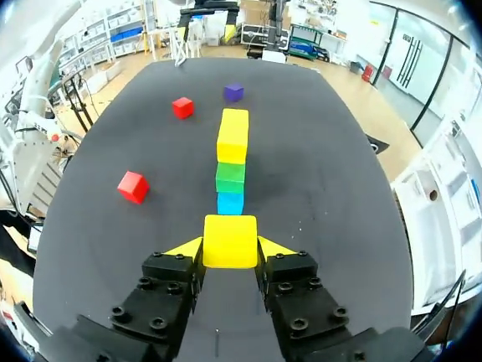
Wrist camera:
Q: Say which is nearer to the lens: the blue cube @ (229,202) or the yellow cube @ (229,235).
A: The yellow cube.
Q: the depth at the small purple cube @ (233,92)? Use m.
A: 0.355 metres.
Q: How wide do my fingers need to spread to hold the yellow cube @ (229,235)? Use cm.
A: 3.1 centimetres.
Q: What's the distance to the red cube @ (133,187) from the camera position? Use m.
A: 0.201 metres.
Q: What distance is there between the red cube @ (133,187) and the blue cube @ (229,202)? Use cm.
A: 12.6 centimetres.
